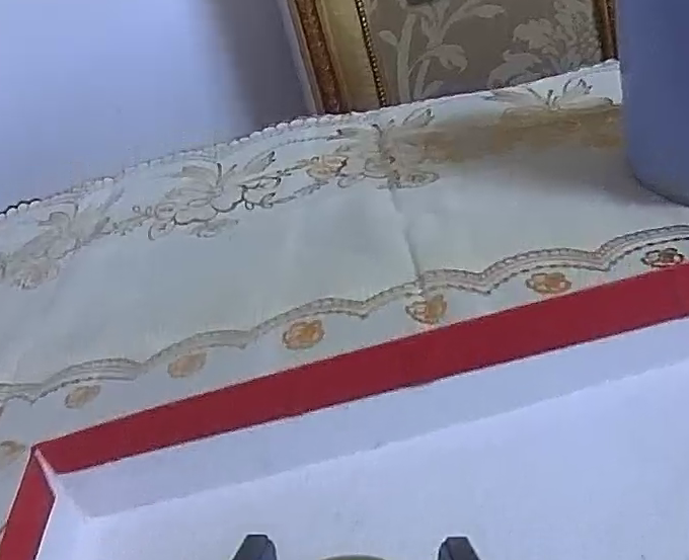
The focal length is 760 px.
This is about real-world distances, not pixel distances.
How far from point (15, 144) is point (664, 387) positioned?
83.9 centimetres

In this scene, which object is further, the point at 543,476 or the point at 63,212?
the point at 63,212

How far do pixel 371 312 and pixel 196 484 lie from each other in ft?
0.373

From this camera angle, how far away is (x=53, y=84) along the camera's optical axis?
0.849 metres

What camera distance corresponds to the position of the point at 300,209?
44.5 centimetres

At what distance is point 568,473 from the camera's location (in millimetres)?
211

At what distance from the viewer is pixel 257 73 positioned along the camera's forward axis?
90.0 centimetres

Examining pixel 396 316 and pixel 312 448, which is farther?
pixel 396 316

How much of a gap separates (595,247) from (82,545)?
24.8 centimetres

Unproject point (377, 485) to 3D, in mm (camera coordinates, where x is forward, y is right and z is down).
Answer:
(227, 10, 63)

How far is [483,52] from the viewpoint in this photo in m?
0.847

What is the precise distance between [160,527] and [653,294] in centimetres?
18.0

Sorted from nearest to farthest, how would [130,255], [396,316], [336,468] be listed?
[336,468] → [396,316] → [130,255]

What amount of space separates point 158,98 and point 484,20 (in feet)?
1.301

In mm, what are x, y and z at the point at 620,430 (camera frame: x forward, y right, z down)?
(221, 86, 46)

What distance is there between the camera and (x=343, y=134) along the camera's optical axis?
55.8cm

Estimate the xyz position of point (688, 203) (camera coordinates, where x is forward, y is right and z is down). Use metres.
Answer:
(0.348, 0.170, -0.042)

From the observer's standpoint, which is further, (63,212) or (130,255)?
(63,212)

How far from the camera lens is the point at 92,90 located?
2.834 ft

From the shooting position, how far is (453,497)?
0.705 ft

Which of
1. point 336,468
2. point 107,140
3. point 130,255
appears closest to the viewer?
point 336,468

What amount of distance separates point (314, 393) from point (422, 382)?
3.4 centimetres

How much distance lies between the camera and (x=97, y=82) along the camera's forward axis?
33.89 inches
